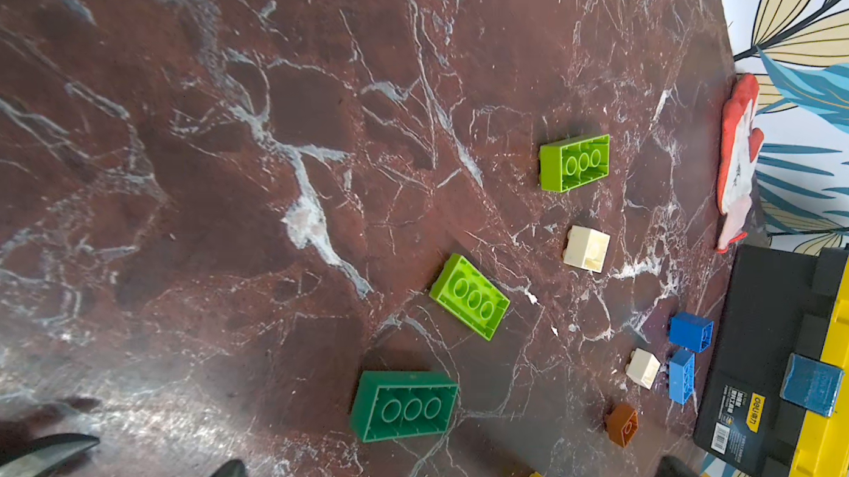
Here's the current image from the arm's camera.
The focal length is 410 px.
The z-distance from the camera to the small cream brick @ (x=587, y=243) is 340 mm.
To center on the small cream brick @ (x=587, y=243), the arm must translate right.
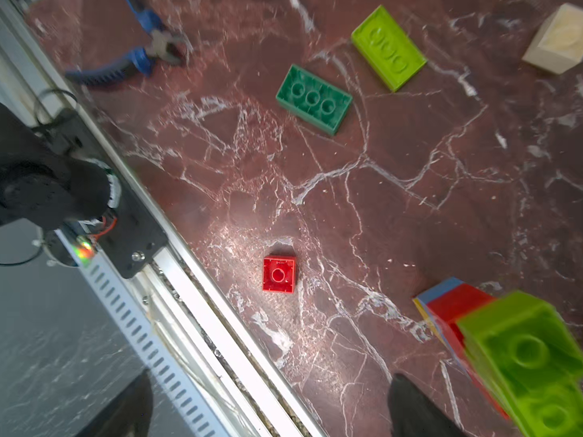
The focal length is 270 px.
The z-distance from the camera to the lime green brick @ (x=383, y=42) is 243 mm.
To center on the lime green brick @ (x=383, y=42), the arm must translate right.
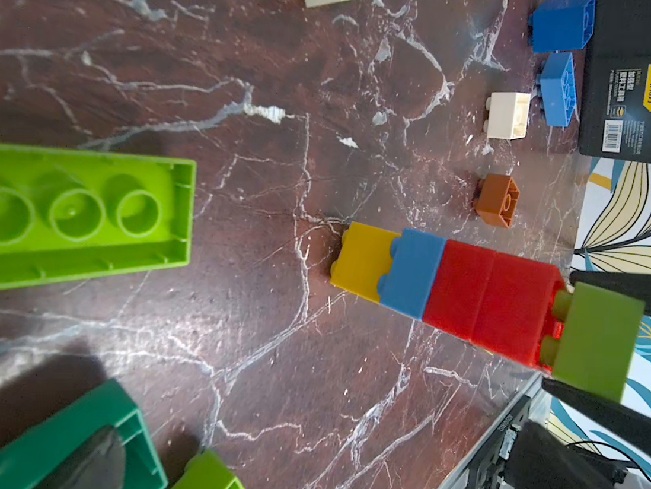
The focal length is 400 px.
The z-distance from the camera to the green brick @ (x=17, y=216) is 97 mm.
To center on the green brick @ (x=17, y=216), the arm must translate left.
